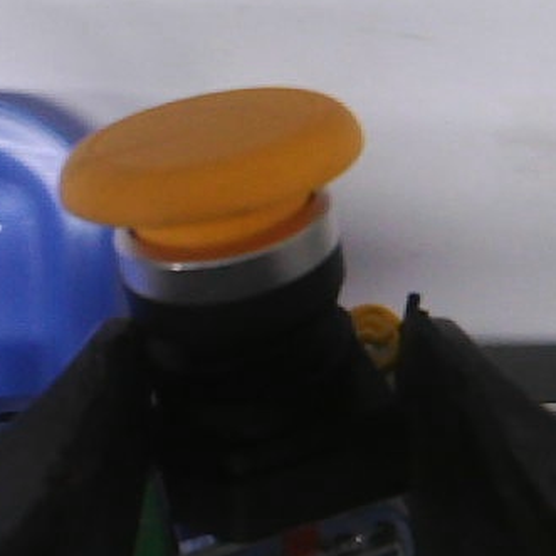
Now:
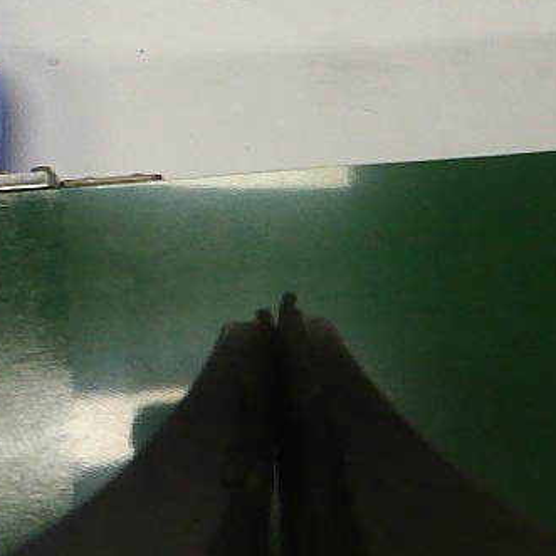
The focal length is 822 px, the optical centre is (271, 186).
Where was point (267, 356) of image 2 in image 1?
on the gripper
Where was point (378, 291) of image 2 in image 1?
out of view
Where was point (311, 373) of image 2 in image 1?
on the gripper
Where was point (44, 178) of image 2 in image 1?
hidden
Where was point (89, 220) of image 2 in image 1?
hidden
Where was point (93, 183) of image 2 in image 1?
hidden
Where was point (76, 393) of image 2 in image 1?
out of view
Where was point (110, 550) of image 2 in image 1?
on the gripper
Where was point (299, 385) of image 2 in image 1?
on the gripper
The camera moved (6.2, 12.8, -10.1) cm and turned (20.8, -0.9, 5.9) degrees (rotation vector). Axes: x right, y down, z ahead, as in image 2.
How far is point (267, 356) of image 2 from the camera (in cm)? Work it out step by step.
Same point in image 1: it moves with the camera, so can't triangulate
Depth by eye ≈ 11.2 cm
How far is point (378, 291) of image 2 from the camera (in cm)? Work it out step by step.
Same point in image 1: out of view, so can't triangulate
Depth by eye ≈ 26.1 cm
